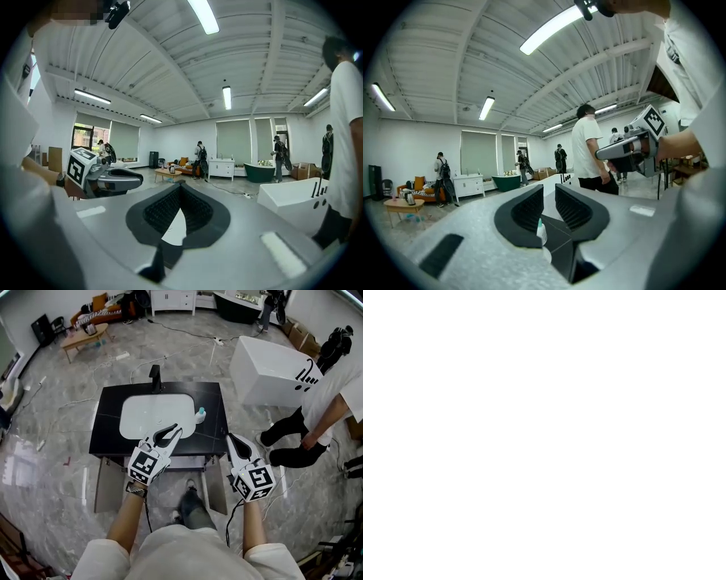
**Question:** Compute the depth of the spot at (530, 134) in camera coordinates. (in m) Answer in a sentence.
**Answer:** The depth of the spot at (530, 134) is 5.17 m.

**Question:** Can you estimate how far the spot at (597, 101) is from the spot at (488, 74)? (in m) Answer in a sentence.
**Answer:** A string stretched from the spot at (488, 74) to the spot at (597, 101) would measure 3.36 m.

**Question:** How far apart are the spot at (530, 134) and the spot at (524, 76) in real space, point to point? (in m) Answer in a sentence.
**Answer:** The vector from the spot at (530, 134) to the spot at (524, 76) has a length of 3.71 m.

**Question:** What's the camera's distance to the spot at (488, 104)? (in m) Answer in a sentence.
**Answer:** Seen from the camera, the spot at (488, 104) lies at a depth of 1.76 m.

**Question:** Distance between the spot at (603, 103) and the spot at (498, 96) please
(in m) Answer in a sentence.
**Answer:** The straight-line distance between the spot at (603, 103) and the spot at (498, 96) is 3.92 m.

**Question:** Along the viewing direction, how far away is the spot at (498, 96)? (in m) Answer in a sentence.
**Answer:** The scene depth at the spot at (498, 96) is 2.04 m.

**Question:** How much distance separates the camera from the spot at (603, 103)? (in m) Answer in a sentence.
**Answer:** The scene depth at the spot at (603, 103) is 3.06 m.

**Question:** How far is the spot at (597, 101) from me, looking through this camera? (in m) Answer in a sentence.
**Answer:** Relative to the camera, the spot at (597, 101) sits at a depth of 2.69 m.

